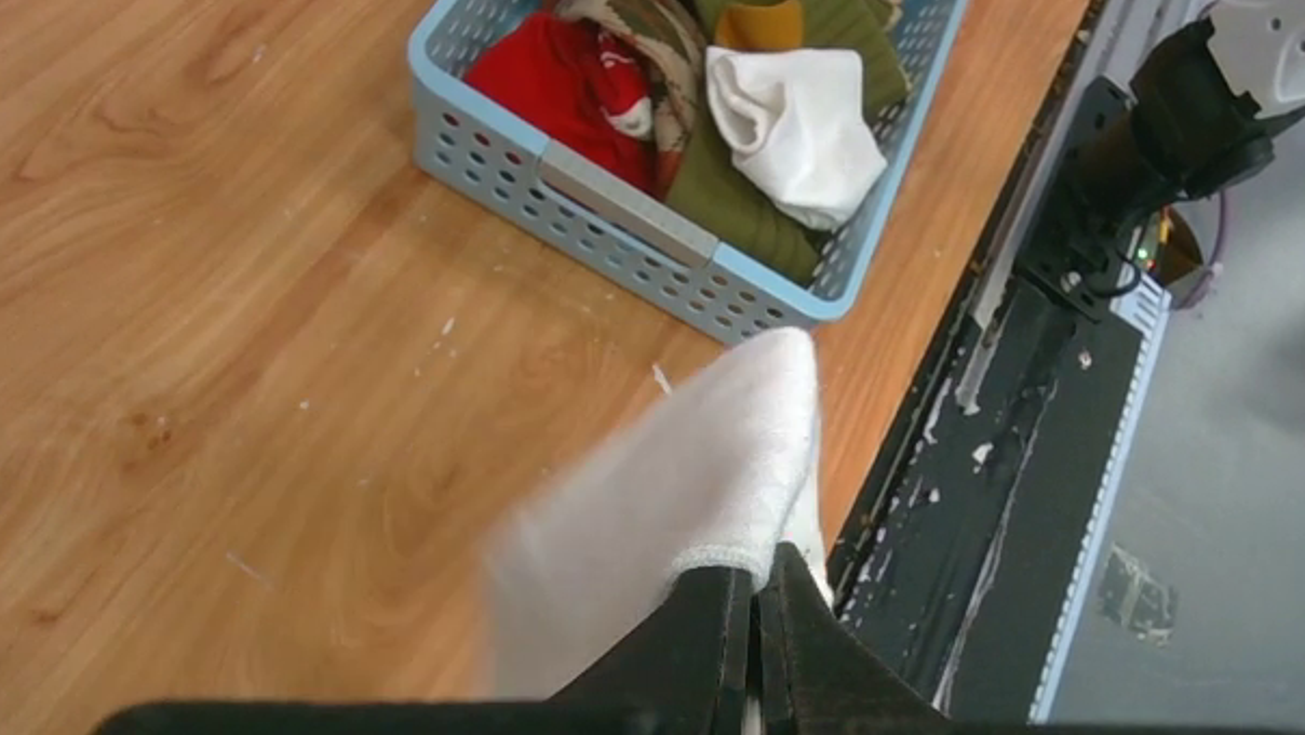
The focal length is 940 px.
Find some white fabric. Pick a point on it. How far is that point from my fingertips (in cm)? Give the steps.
Where the fingertips would meet: at (752, 554), depth ~ 14.9 cm
White fabric: at (783, 94), depth ~ 41.3 cm
Ahead = object depth - fingertip depth = 41.3 - 14.9 = 26.4 cm
Right of the fingertips ~ 1.2 cm
Down from the fingertips ~ -17.1 cm
Total distance = sqrt(ahead**2 + right**2 + down**2) = sqrt(26.4**2 + 1.2**2 + (-17.1)**2) = 31.5 cm
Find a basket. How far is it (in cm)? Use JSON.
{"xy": [489, 156], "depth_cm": 40.1}
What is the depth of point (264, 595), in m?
0.359
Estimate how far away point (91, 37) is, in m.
0.392
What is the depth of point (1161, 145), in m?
0.549
